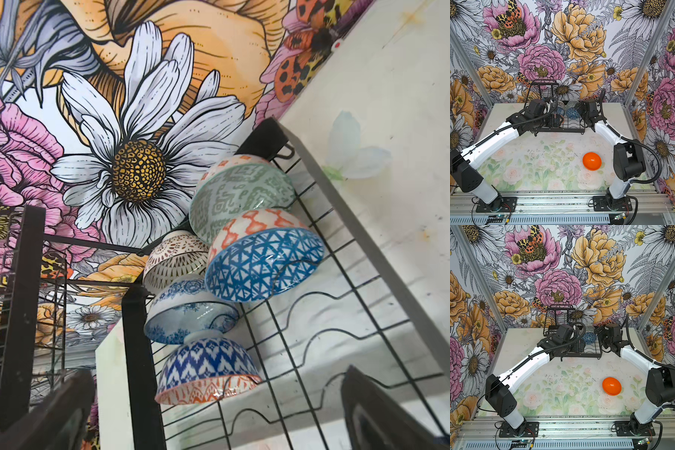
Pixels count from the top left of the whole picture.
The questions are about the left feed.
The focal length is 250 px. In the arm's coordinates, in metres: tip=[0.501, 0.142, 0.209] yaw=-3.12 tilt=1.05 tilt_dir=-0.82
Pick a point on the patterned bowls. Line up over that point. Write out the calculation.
Patterned bowls: pixel (264, 269)
Spot straight below the gripper: (374, 339)
Offset right in the picture ≈ -0.099 m
Offset up in the picture ≈ 0.062 m
Picture right, in the arm's axes = (cos(yaw), sin(yaw)) = (cos(-3.12), sin(-3.12)) = (-1.000, -0.022)
Picture up, in the arm's axes = (-sin(yaw), cos(yaw)) = (0.022, -1.000)
Move = offset right × picture right + offset up × picture up = -0.099 × (-1.000, -0.022) + 0.062 × (0.022, -1.000) = (0.100, -0.060) m
New position = tip + move = (0.501, 0.142) + (0.100, -0.060) = (0.601, 0.082) m
Distance to move = √(0.100² + (-0.060)²) = 0.117 m
Lined up before the move (within 0.02 m)? 0.117 ≥ 0.02, so no
